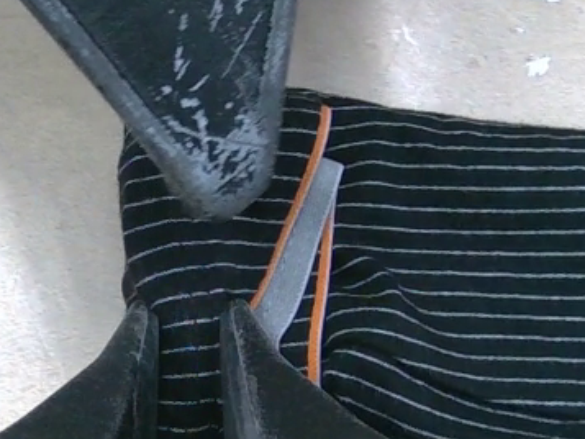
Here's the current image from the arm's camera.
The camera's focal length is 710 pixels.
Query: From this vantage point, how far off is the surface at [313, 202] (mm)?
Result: 164 mm
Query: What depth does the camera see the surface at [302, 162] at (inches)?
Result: 6.6 in
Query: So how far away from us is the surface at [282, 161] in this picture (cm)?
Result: 16.7 cm
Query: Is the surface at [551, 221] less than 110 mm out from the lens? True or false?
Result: False
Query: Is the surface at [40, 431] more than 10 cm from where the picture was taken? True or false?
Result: False
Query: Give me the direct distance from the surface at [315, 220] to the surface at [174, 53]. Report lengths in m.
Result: 0.070 m
